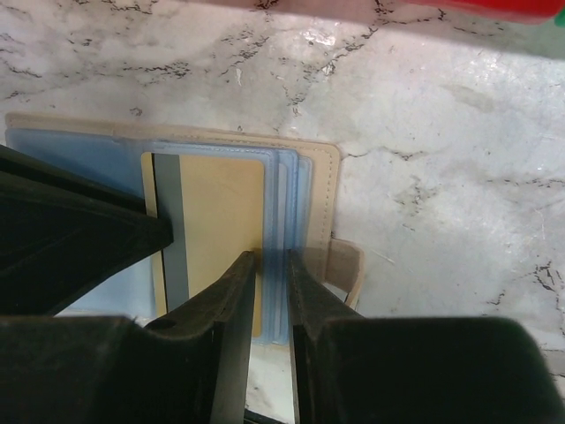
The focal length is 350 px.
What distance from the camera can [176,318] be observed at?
0.078 m

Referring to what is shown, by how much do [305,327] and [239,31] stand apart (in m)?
0.116

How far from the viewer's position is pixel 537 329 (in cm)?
14.4

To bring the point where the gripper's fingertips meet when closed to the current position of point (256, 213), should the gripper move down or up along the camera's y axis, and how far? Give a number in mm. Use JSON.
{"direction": "up", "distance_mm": 20}

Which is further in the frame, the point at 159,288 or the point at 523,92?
the point at 159,288

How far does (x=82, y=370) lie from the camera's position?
3.1 centimetres

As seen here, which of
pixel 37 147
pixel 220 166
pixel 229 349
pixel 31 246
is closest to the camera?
pixel 229 349

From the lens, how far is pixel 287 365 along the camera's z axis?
180 millimetres

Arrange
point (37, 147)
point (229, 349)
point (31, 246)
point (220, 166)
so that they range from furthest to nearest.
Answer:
point (37, 147), point (220, 166), point (31, 246), point (229, 349)

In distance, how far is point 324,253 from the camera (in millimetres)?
152

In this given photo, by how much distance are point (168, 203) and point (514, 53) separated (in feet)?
0.477

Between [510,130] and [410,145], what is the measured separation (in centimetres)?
3.5

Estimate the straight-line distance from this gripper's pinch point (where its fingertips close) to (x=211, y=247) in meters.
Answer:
0.029

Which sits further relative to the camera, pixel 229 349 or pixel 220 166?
pixel 220 166

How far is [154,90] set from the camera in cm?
15.0

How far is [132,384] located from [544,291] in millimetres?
159

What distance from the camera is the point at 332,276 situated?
0.508ft

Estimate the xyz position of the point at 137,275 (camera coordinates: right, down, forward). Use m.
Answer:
(-0.075, 0.031, 0.175)

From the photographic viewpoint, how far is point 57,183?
13.2 centimetres

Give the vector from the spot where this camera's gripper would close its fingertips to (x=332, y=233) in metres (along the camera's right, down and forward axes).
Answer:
(0.027, -0.011, 0.002)

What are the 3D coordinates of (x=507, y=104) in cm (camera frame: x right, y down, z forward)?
(7.9, -3.9, 12.2)

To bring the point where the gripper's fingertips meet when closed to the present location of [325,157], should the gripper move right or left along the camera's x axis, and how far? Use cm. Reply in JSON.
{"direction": "right", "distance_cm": 2.3}

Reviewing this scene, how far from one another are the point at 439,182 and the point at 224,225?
0.091 meters

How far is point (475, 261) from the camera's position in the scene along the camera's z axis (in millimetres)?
142

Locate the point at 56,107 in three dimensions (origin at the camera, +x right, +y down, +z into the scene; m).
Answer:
(-0.109, -0.051, 0.163)

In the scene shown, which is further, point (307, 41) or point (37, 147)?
point (37, 147)

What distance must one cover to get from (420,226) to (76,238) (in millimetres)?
134
